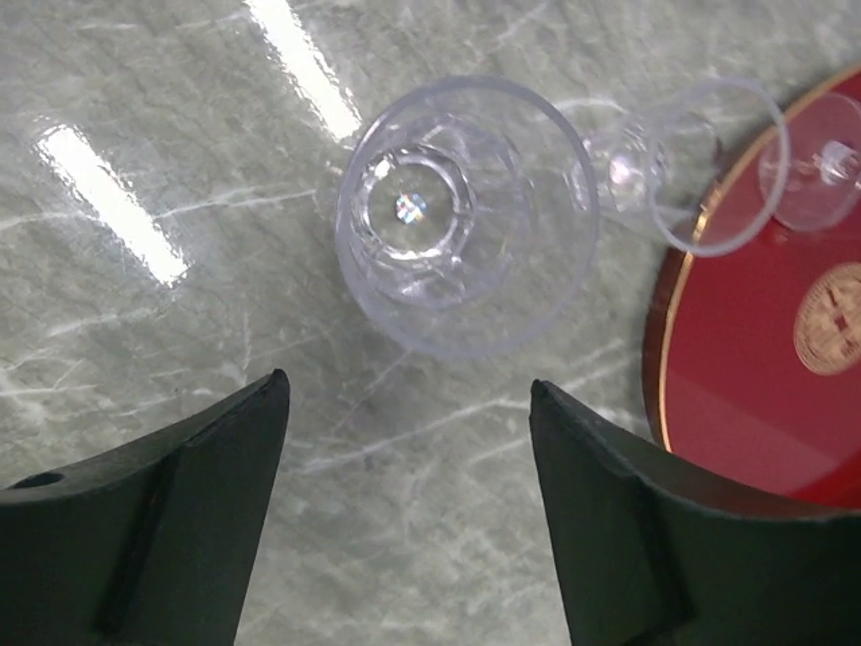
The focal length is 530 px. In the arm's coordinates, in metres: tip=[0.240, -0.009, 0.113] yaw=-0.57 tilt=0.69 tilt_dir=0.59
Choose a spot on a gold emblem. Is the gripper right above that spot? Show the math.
Gold emblem: pixel (829, 315)
Going straight down, the gripper lands at: (347, 308)
Gap right in the picture ≈ 0.296 m
Gap up in the picture ≈ -0.019 m
Picture right, in the arm's axes = (cos(yaw), sin(yaw)) = (cos(-0.57), sin(-0.57)) = (0.842, -0.540)
Picture up, in the arm's axes = (-sin(yaw), cos(yaw)) = (0.540, 0.842)
Move = gap right × picture right + gap up × picture up = 0.296 × (0.842, -0.540) + (-0.019) × (0.540, 0.842) = (0.239, -0.176) m
New position = tip + move = (0.240, -0.009) + (0.239, -0.176) = (0.479, -0.185) m
Length of the move = √(0.239² + (-0.176)²) = 0.297 m
Lined up (within 0.02 m)? 0.297 ≥ 0.02, so no
